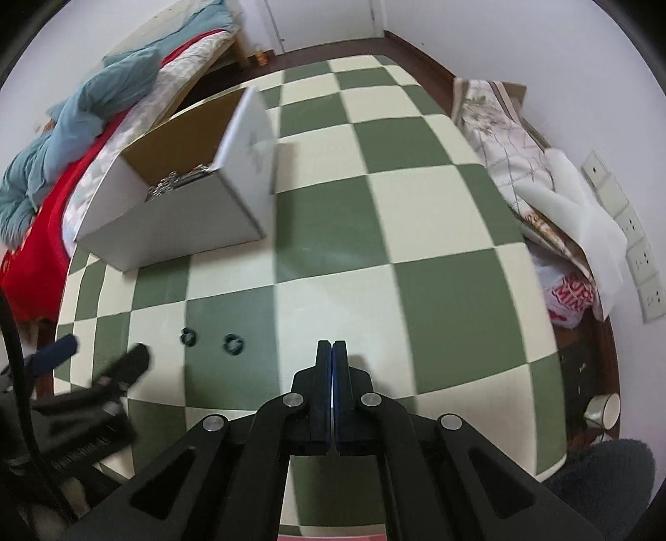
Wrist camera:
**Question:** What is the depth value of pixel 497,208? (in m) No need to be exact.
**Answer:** 0.16 metres

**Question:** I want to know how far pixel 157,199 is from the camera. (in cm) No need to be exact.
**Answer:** 13 centimetres

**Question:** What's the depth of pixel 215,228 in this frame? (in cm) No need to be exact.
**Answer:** 16 centimetres

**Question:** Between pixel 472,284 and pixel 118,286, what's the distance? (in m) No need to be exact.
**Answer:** 0.32 metres

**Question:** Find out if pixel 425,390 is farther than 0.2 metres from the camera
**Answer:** no

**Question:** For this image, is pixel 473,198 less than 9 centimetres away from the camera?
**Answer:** no

